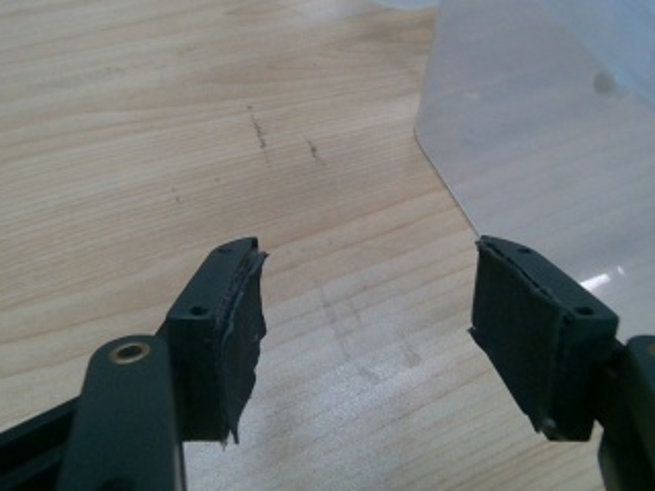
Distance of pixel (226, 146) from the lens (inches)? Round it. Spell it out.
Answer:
eight inches
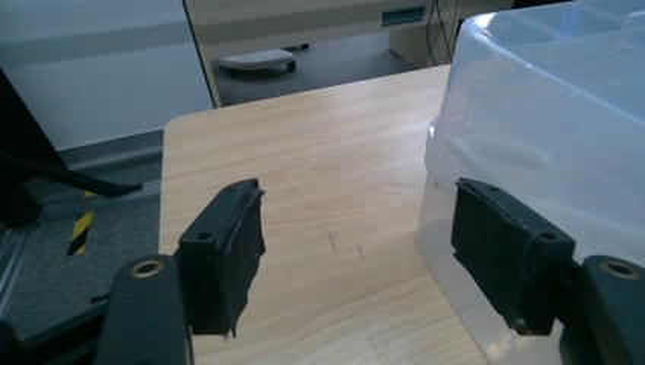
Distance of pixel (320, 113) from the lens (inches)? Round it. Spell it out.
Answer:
eighteen inches
